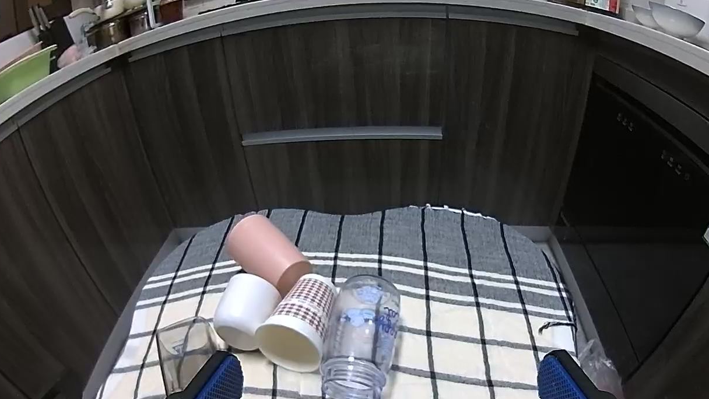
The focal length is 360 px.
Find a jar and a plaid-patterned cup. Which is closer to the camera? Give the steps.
Jar: pixel (171, 1), depth: about 96.5 cm
Plaid-patterned cup: pixel (291, 338), depth: about 32.8 cm
Compare the depths: 32.8 < 96.5
Answer: plaid-patterned cup
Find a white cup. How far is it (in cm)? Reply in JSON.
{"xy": [249, 298], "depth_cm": 35.7}
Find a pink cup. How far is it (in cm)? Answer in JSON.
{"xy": [255, 243], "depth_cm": 41.9}
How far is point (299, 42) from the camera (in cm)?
78.7
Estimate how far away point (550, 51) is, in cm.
77.0
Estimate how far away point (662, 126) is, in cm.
52.0
